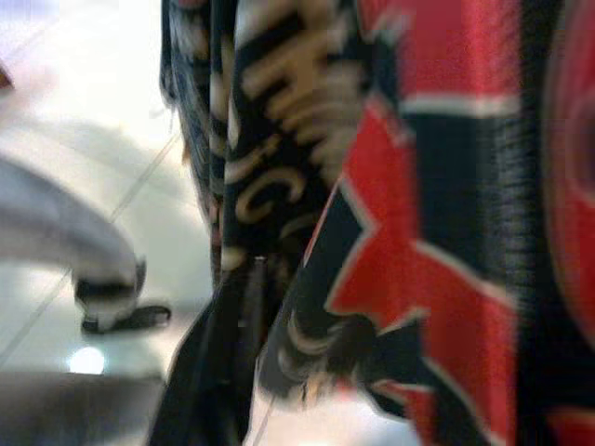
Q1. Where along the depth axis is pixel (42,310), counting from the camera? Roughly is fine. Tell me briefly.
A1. Looks like 76 cm.

